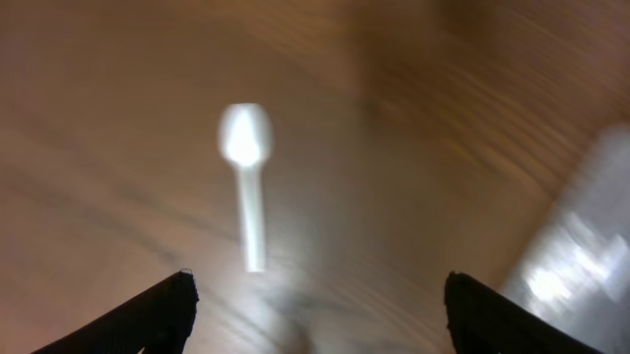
### Determine if the white spoon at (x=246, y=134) is positioned left of the end effector.
Yes.

### Project the fingertip-to-white spoon vector onto the approach axis: how long is it? Give it in inches. Use a full sentence.
The forward distance from the fingertips along the tool axis to the white spoon is 9.1 in.

